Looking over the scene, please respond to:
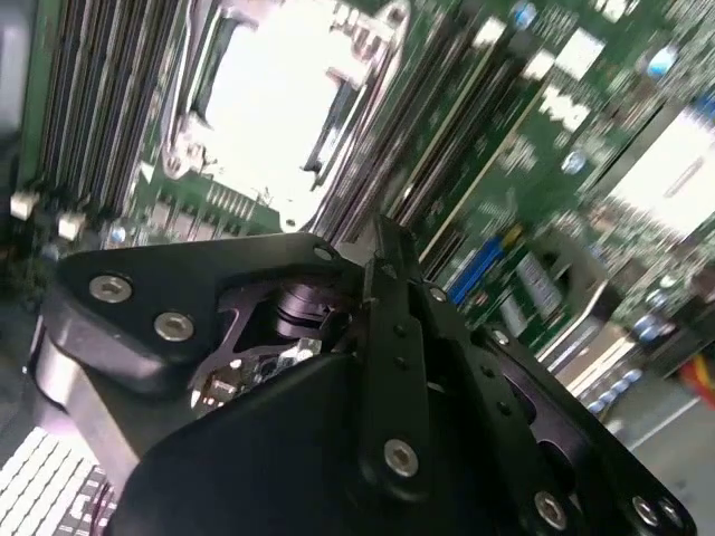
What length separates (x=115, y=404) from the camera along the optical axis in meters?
0.065

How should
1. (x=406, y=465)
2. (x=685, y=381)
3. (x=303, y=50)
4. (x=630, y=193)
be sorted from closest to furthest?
(x=406, y=465) → (x=303, y=50) → (x=630, y=193) → (x=685, y=381)

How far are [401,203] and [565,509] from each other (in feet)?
0.471

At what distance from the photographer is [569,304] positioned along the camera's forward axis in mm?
144

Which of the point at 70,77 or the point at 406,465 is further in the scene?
the point at 70,77

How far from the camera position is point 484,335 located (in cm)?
11.9

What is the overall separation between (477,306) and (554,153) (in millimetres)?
72

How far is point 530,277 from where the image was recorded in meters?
0.168

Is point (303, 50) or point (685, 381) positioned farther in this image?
point (685, 381)

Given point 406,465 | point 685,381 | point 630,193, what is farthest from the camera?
point 685,381

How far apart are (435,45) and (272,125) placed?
6.9cm

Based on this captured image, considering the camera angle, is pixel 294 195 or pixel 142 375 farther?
pixel 294 195

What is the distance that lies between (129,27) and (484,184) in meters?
0.153

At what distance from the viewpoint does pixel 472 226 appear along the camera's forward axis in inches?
7.92

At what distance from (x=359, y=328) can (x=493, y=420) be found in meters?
0.034

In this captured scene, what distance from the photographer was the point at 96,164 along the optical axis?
0.191 metres

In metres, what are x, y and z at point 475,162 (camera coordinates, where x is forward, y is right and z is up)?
(0.166, 0.045, 0.038)

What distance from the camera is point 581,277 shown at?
14.7 centimetres

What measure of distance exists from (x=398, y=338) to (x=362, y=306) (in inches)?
0.63

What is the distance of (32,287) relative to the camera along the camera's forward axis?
0.229 meters

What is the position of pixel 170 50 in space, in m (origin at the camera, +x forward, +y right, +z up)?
(0.166, -0.070, 0.081)

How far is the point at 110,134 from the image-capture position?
0.184m

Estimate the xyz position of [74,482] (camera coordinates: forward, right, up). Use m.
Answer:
(0.184, -0.119, -0.092)
